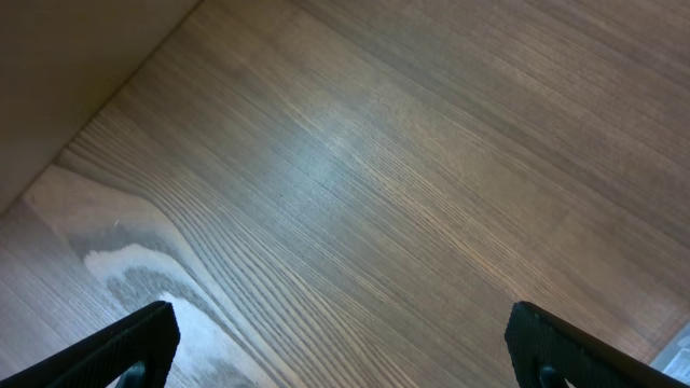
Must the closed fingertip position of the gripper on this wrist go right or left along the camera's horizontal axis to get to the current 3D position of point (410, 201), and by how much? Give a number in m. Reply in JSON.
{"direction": "right", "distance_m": 0.065}

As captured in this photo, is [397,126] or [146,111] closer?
[397,126]

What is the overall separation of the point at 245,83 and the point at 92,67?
0.159 m

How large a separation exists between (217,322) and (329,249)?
136 millimetres

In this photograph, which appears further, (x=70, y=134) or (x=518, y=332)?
(x=70, y=134)

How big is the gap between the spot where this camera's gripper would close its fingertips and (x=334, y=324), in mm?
265

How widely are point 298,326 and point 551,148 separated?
310 millimetres

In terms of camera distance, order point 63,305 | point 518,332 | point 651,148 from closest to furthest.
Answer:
1. point 518,332
2. point 651,148
3. point 63,305

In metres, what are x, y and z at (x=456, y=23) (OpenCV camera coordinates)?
(0.121, -0.190, 0.384)

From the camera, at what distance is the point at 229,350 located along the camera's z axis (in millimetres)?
348

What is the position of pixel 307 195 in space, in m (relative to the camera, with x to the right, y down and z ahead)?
(-0.041, 0.001, 0.367)

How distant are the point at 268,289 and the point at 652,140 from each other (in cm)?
41.1

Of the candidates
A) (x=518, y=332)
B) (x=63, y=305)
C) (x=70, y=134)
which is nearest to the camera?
(x=518, y=332)

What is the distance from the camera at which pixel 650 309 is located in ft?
1.045

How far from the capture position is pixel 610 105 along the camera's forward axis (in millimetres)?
353

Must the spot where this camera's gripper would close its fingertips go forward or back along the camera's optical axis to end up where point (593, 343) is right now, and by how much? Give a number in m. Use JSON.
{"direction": "back", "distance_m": 0.027}

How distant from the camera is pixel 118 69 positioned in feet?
1.290

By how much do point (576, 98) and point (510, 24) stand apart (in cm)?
10.6

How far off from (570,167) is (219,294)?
37.8 cm

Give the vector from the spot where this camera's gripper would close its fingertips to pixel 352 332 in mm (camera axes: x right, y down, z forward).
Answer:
(6, 100, 245)

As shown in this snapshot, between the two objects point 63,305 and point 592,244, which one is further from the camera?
point 63,305

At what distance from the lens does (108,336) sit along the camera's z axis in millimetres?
71

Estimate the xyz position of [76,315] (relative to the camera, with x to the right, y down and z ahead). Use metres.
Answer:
(-0.289, 0.129, 0.370)

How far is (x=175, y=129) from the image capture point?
39.4 cm

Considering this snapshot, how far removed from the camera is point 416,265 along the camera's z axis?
0.345 meters

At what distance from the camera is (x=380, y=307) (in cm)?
34.1

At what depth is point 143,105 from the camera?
40.3 cm
